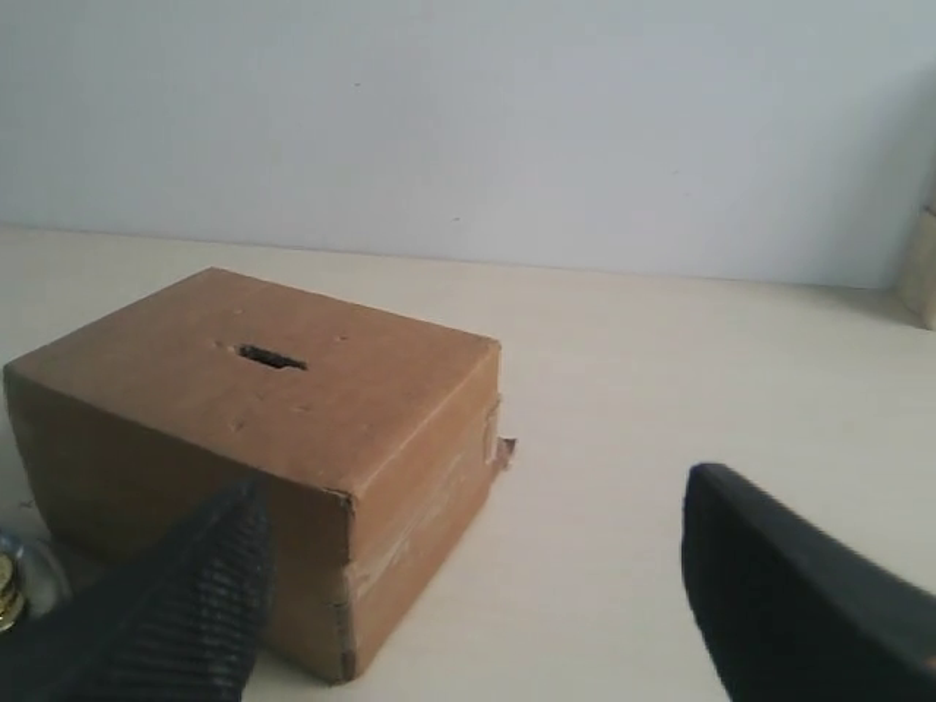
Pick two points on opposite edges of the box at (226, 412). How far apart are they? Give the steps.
Actual size ≈ 21.8 cm
Edge pixels: (76, 331), (459, 537)
Apparent size = √((459 - 76)² + (537 - 331)²) = 435 px
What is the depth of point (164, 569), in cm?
8.7
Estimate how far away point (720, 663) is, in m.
0.107
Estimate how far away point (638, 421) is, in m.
0.481
